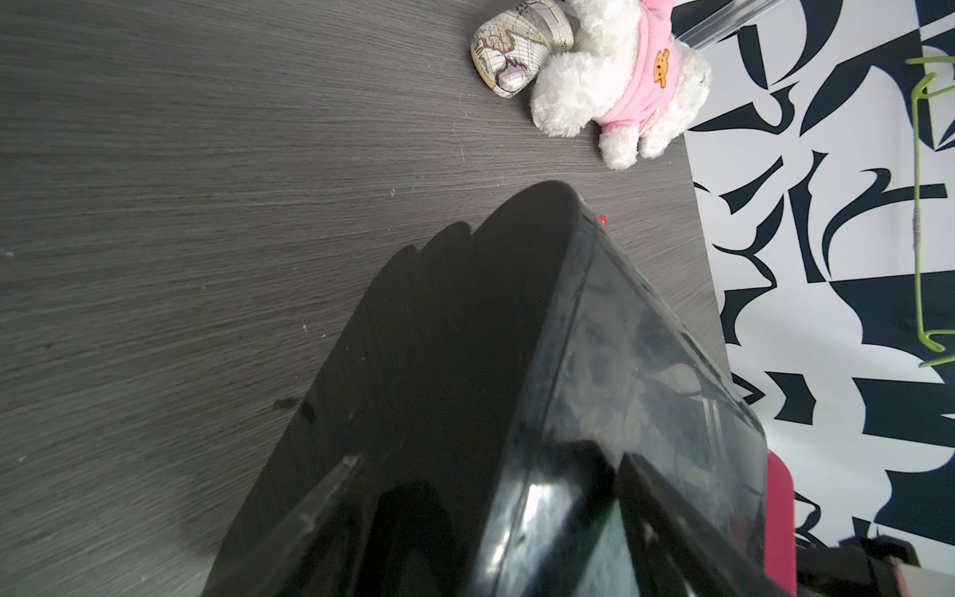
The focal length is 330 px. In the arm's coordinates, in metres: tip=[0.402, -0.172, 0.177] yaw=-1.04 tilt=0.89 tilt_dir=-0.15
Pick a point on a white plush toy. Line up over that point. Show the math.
White plush toy: at (620, 78)
Going straight down, the gripper lands at: (486, 476)
Error right in the image ~ 0.255 m
Error up in the image ~ 0.313 m
Image right, in the arm's axes = (cos(yaw), sin(yaw)) = (cos(-1.04), sin(-1.04)) = (0.506, -0.862)
Image up, in the arm's axes = (-sin(yaw), cos(yaw)) = (0.862, 0.506)
Move = error right * image right + error up * image up = 0.255 * (0.506, -0.862) + 0.313 * (0.862, 0.506) = (0.399, -0.061) m
Target = tip + move = (0.402, -0.172) + (0.399, -0.061) = (0.801, -0.233) m
Distance to move = sqrt(0.399**2 + (-0.061)**2) = 0.404 m
Already lined up (within 0.02 m)? 0.404 >= 0.02, so no
